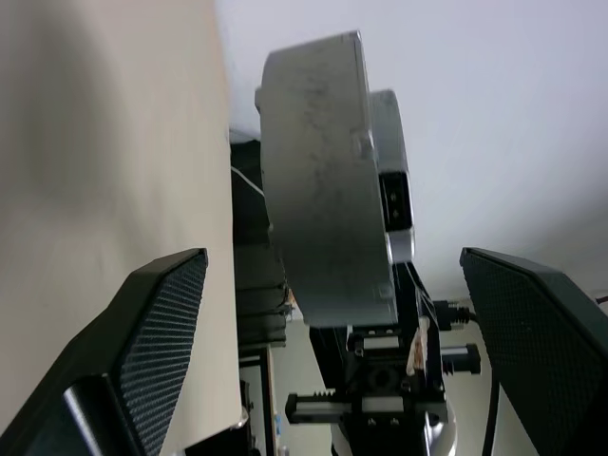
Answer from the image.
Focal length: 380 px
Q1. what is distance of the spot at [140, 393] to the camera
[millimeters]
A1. The spot at [140, 393] sits about 63 mm away.

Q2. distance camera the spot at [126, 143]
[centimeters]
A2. I'd say 20.8 cm.

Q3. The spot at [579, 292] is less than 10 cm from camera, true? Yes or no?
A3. yes

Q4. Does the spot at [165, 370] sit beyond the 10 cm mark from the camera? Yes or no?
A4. no

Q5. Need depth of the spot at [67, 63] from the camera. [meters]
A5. I'd estimate 0.154 m.

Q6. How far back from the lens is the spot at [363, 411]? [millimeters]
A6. I'd estimate 160 mm.

